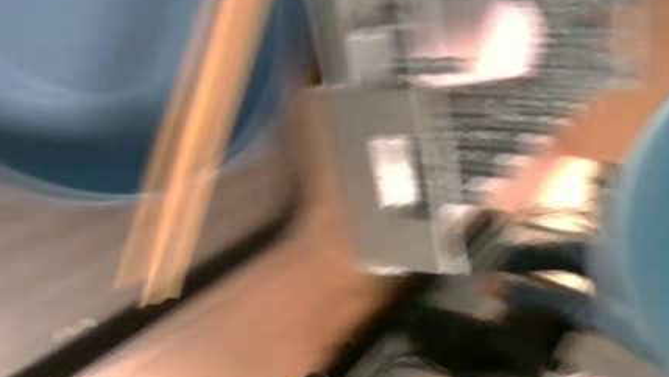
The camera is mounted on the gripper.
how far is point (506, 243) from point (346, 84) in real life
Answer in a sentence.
The segment joining point (346, 84) and point (506, 243) has a length of 36.1 centimetres.
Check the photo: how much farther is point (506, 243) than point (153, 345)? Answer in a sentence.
With point (153, 345) set to zero depth, point (506, 243) sits at 29.8 centimetres.
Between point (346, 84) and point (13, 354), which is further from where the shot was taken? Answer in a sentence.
Given point (13, 354) and point (346, 84), the farther one from the lens is point (346, 84).
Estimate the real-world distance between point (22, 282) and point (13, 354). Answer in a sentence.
The 3D distance between point (22, 282) and point (13, 354) comes to 3.5 centimetres.
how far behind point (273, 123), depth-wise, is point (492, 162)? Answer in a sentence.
Along the viewing axis, point (492, 162) lies beyond point (273, 123) by 12.8 centimetres.
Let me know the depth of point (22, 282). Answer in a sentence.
The camera sees point (22, 282) at a depth of 25.8 centimetres.
